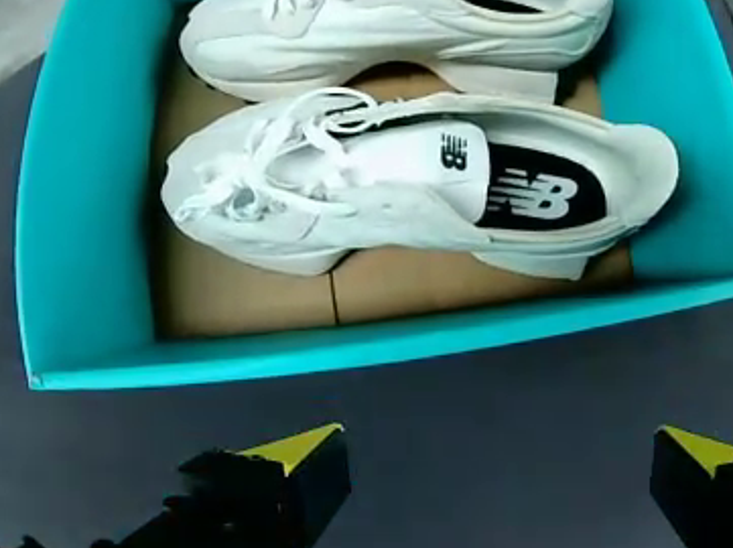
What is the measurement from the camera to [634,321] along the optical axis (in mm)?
267

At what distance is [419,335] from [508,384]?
0.16 metres

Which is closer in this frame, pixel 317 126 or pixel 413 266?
pixel 317 126

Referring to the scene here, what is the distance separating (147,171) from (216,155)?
0.11m

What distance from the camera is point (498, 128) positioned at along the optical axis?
221 mm

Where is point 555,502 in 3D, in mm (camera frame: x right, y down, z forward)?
(131, 175, 266)

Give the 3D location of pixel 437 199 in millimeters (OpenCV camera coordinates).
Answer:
(29, -31, 176)

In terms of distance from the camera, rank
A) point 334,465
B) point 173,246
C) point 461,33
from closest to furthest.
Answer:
point 334,465, point 461,33, point 173,246

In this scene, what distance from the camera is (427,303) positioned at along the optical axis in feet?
0.90

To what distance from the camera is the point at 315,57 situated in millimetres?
237

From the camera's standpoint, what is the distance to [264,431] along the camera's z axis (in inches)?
11.40

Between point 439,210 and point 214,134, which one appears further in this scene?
point 214,134

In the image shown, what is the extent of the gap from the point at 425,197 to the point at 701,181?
0.492ft

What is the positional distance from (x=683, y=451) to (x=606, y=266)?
0.721 ft

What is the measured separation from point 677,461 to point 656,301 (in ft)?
0.26

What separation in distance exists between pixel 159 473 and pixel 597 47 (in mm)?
479

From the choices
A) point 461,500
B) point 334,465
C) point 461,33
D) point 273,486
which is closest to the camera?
point 273,486

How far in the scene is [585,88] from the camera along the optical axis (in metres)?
0.27

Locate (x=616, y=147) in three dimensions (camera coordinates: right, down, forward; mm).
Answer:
(122, -66, 182)

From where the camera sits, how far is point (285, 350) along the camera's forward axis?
0.17 m

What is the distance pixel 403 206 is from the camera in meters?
0.18

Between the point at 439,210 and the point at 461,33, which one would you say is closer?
the point at 439,210

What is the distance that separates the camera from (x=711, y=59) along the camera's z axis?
0.466 ft
